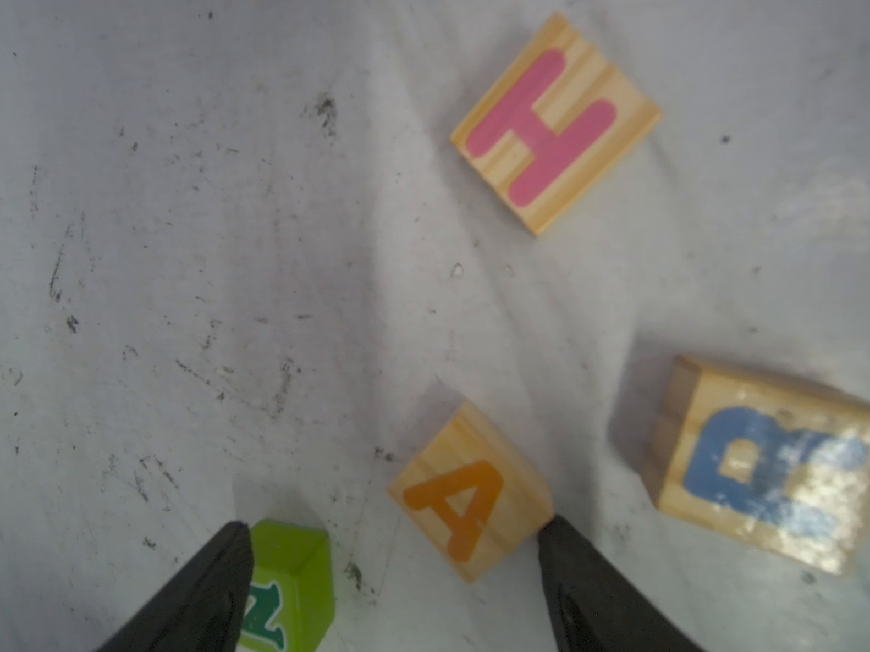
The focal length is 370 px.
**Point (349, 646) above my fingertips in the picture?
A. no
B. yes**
A

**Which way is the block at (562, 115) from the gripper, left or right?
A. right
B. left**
A

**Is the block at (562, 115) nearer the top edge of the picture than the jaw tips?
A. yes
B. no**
A

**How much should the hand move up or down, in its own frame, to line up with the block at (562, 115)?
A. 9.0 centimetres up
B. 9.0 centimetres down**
A

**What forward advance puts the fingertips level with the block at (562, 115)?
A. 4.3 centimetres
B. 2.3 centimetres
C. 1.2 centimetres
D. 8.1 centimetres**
B

